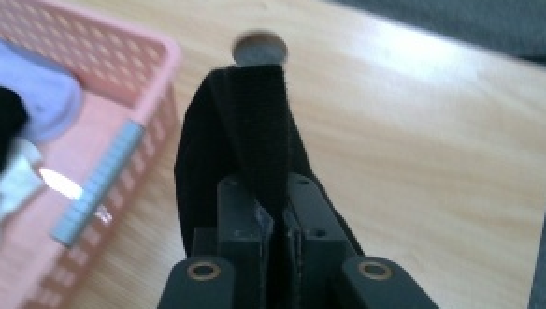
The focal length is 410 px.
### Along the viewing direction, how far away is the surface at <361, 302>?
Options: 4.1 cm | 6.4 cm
6.4 cm

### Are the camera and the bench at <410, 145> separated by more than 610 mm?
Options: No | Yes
No

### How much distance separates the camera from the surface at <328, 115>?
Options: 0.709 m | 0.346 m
0.346 m

